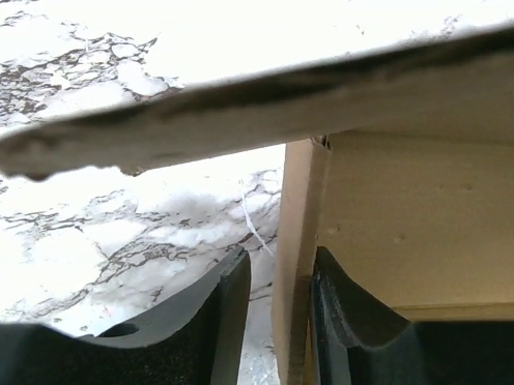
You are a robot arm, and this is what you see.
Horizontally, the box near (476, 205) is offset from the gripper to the right.
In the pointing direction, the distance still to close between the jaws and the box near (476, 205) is 34 mm.
